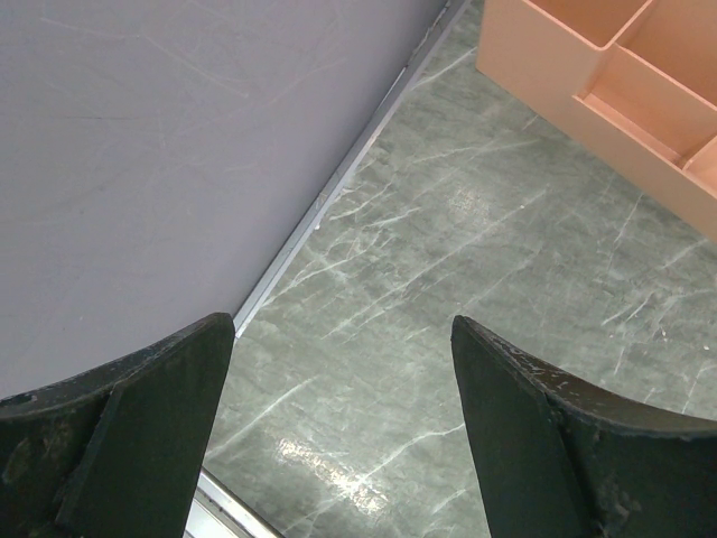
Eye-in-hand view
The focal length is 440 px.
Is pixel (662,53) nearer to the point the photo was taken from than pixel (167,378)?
Nope.
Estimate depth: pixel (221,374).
14cm.
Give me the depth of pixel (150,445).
9cm.
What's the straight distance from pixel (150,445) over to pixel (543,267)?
28cm.
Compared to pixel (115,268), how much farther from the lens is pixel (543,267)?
9cm.
